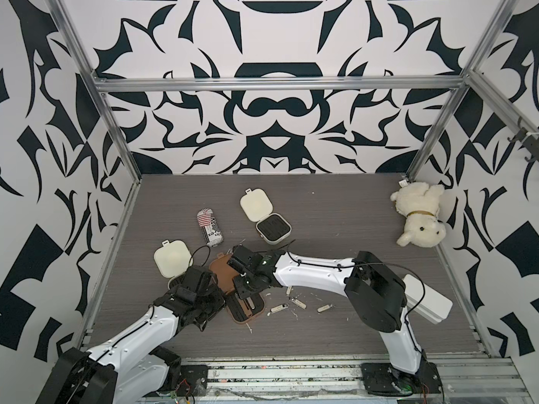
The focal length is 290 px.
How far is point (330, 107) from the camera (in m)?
1.038
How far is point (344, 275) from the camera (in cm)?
53.2
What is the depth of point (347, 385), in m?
0.754
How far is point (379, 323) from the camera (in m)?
0.517
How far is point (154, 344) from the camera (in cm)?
55.2
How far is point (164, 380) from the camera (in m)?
0.639
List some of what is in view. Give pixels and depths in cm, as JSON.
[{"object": "crushed flag print can", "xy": [213, 235], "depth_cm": 100.0}, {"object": "white teddy bear plush", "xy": [419, 202], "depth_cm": 103.0}, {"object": "small cream clipper", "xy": [280, 308], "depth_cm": 87.7}, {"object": "small cream clipper", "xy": [303, 305], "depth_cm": 88.0}]
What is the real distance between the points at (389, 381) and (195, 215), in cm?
78.1
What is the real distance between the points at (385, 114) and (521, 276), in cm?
63.7
